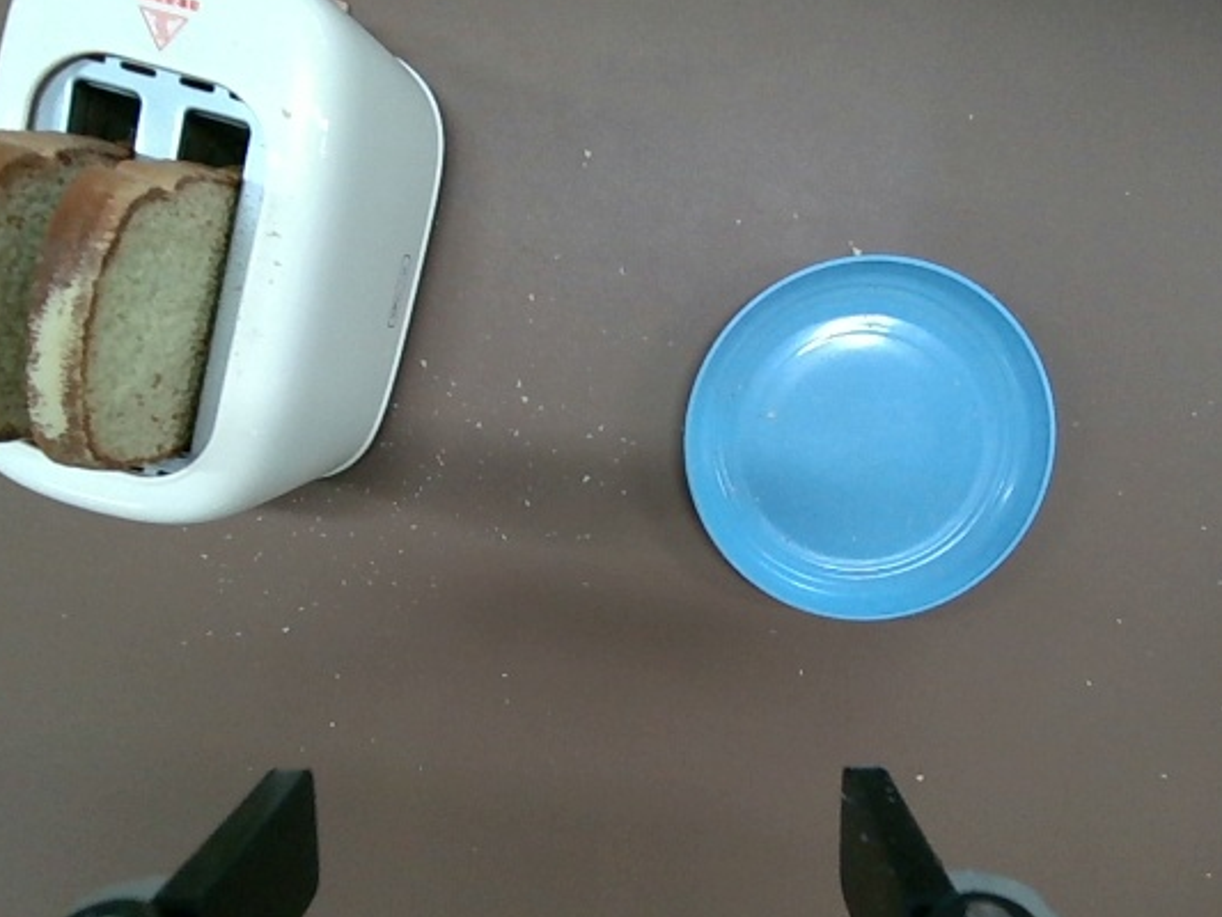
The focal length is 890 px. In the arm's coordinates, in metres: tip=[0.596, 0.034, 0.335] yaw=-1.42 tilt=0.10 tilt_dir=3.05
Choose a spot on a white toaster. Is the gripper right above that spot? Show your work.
White toaster: at (335, 143)
Where the gripper would land: (633, 451)
Error right in the image ≈ -0.103 m
Error up in the image ≈ 0.146 m
Image right, in the arm's axes = (cos(yaw), sin(yaw)) = (cos(-1.42), sin(-1.42)) = (0.150, -0.989)
Image up, in the arm's axes = (-sin(yaw), cos(yaw)) = (0.989, 0.150)
Move = error right × image right + error up × image up = -0.103 × (0.150, -0.989) + 0.146 × (0.989, 0.150) = (0.129, 0.124) m
Target = tip + move = (0.596, 0.034) + (0.129, 0.124) = (0.725, 0.158) m
Length of the move = √(0.129² + 0.124²) = 0.179 m
Lined up (within 0.02 m)? 0.179 ≥ 0.02, so no
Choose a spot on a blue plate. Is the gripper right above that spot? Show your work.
Blue plate: at (870, 439)
Where the gripper would land: (633, 451)
Error right in the image ≈ 0.132 m
Error up in the image ≈ 0.005 m
Image right, in the arm's axes = (cos(yaw), sin(yaw)) = (cos(-1.42), sin(-1.42)) = (0.150, -0.989)
Image up, in the arm's axes = (-sin(yaw), cos(yaw)) = (0.989, 0.150)
Move = error right × image right + error up × image up = 0.132 × (0.150, -0.989) + 0.005 × (0.989, 0.150) = (0.025, -0.130) m
Target = tip + move = (0.596, 0.034) + (0.025, -0.130) = (0.621, -0.096) m
Length of the move = √(0.025² + (-0.130)²) = 0.132 m
Lined up (within 0.02 m)? 0.132 ≥ 0.02, so no
